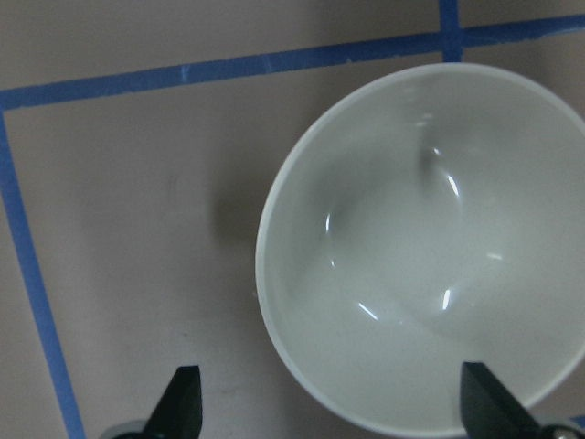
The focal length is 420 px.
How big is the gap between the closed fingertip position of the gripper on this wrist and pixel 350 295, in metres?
0.058

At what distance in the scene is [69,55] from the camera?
186 millimetres

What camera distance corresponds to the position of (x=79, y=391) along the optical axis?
0.211 metres

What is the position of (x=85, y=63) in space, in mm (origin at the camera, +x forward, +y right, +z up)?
(187, -93, 70)

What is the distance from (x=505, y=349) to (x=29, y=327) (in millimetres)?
231

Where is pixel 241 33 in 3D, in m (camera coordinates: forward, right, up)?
(0.190, -0.024, 0.084)

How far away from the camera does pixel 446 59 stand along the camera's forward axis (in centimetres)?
19.8

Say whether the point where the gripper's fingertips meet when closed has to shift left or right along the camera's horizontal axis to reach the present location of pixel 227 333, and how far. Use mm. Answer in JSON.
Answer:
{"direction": "left", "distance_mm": 46}

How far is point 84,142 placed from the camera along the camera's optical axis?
7.53 inches

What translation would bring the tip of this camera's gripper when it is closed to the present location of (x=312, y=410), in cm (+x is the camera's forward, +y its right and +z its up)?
(6.3, -0.3, -4.2)

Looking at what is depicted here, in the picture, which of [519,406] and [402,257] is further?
[402,257]

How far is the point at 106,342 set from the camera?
0.680 feet

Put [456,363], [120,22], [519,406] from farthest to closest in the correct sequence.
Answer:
[456,363] → [120,22] → [519,406]

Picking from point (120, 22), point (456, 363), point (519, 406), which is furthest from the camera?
point (456, 363)

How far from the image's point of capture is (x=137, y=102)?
19.1 cm

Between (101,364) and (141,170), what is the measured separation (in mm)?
98

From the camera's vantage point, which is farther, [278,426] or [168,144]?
[278,426]

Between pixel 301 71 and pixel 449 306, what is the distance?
0.137 metres

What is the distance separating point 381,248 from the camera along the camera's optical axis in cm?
20.8

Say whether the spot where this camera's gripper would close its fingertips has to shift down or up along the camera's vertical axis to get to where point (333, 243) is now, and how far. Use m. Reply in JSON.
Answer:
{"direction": "up", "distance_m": 0.046}

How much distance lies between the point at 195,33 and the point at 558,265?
196 mm

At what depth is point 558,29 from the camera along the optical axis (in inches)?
7.92

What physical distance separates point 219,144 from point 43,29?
0.295 feet

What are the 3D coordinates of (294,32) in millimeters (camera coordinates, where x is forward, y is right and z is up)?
(192, 0, 85)

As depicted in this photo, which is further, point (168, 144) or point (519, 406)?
point (168, 144)

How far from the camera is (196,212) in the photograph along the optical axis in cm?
20.0

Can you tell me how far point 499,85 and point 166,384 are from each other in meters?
0.206
